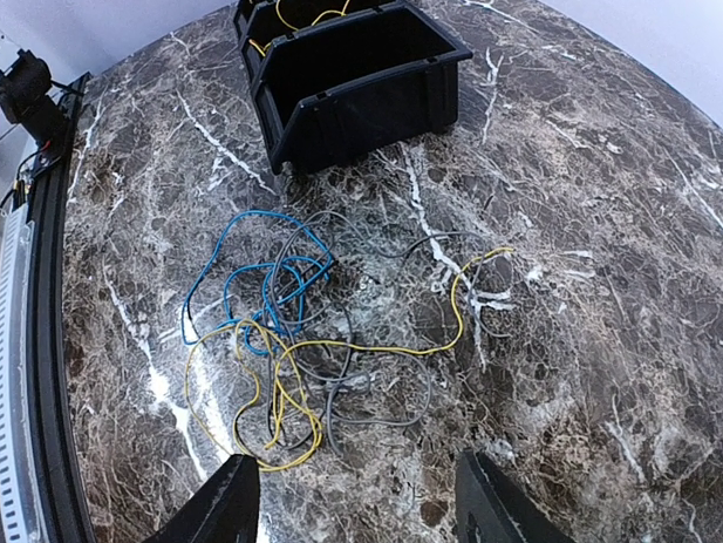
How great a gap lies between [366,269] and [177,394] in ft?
0.540

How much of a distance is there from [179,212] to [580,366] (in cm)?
35.1

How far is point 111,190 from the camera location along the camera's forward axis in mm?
386

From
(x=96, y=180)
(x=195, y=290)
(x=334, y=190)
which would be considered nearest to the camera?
(x=195, y=290)

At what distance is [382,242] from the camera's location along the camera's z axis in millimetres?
294

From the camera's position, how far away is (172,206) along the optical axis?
1.154 ft

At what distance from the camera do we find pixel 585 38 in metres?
0.400

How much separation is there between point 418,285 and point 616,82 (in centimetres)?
33.8

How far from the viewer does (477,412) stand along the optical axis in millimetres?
226

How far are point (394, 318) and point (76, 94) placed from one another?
0.703 m

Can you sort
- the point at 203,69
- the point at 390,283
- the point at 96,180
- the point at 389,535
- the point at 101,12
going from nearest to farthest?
the point at 389,535 < the point at 390,283 < the point at 96,180 < the point at 203,69 < the point at 101,12

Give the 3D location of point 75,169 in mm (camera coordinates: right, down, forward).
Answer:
(-378, -135, 427)

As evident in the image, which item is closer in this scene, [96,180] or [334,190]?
[334,190]

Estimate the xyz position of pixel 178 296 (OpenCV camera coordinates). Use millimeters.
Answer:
(-147, 20, 300)

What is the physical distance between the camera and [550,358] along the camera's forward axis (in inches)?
9.16

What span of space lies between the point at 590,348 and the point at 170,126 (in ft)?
1.576

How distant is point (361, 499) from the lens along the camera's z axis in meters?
0.210

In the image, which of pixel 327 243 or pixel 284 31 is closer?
pixel 327 243

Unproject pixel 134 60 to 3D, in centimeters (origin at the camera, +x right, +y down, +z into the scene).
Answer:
(-40.4, -37.6, 56.9)

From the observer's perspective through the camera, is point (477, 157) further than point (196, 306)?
Yes

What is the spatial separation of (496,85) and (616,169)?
5.95 inches

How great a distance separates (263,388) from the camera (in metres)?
0.253

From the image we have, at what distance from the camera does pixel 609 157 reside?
30.1 centimetres
